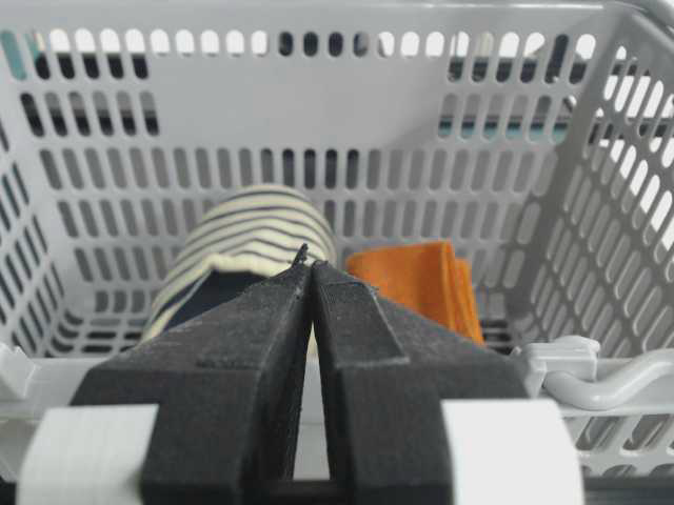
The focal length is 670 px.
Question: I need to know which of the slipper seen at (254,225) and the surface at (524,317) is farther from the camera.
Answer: the surface at (524,317)

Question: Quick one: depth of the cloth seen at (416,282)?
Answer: 42.9 centimeters

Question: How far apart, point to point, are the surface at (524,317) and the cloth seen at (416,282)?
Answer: 15.8 centimeters

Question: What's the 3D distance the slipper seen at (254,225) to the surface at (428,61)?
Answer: 15.8 centimeters

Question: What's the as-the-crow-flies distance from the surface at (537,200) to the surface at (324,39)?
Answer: 21.6 centimeters

